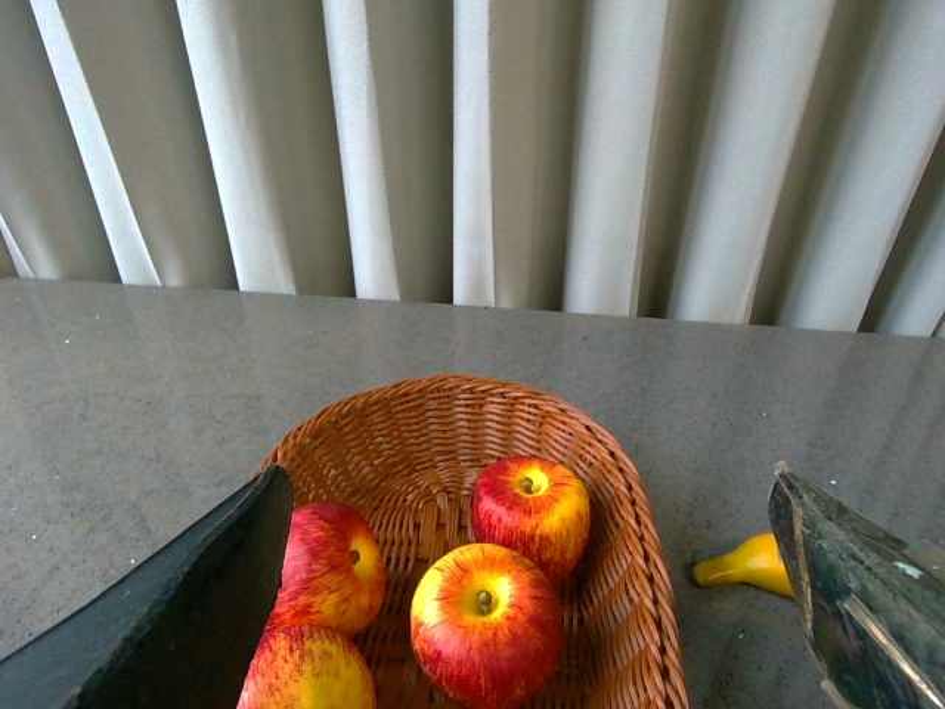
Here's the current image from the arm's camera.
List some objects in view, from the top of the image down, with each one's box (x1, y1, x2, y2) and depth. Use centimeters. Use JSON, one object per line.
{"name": "white curtain", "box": [0, 0, 945, 337], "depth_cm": 56.8}
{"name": "brown wicker basket", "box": [258, 375, 688, 709], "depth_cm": 43.6}
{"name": "red apple", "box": [471, 456, 591, 583], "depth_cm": 32.2}
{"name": "red apple", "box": [267, 501, 385, 635], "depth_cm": 27.5}
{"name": "red apple", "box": [410, 544, 563, 709], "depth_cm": 26.3}
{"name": "red apple", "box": [238, 625, 377, 709], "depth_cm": 22.1}

